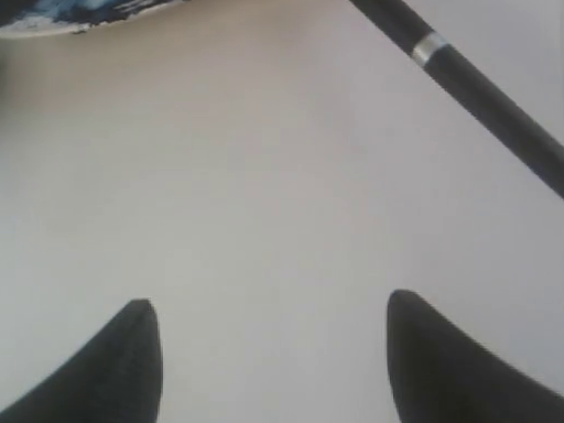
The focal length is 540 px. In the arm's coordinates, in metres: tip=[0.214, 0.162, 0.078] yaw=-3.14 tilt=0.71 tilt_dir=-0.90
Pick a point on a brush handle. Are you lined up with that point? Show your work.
Brush handle: pixel (560, 169)
Where the gripper would land, going straight down: (364, 328)
Offset right in the picture ≈ 0.060 m
Offset up in the picture ≈ 0.042 m
Picture right, in the arm's axes = (cos(yaw), sin(yaw)) = (cos(-3.14), sin(-3.14)) = (-1.000, -0.002)
Picture up, in the arm's axes = (-sin(yaw), cos(yaw)) = (0.002, -1.000)
Move = offset right × picture right + offset up × picture up = 0.060 × (-1.000, -0.002) + 0.042 × (0.002, -1.000) = (-0.060, -0.042) m
Goal = tip + move = (0.214, 0.162) + (-0.060, -0.042) = (0.154, 0.120) m
Distance to move = √((-0.060)² + (-0.042)²) = 0.073 m
Lined up (within 0.02 m)? 0.073 ≥ 0.02, so no
